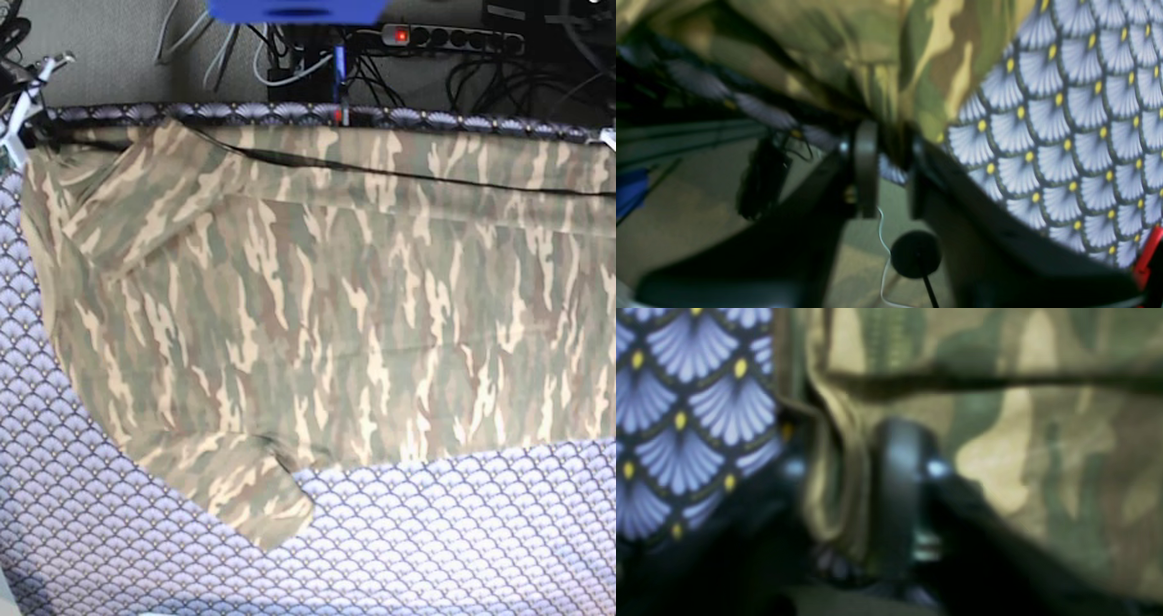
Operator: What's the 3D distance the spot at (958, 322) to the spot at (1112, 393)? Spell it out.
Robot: two inches
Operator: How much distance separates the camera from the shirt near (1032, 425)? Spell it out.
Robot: four inches
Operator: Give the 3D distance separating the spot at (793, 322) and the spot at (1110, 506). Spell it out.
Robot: four inches
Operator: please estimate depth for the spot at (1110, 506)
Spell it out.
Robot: five inches
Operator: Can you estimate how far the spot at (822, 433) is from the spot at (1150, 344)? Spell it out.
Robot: four inches
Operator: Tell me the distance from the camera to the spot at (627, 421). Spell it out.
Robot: five inches
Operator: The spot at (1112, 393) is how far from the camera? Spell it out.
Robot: four inches
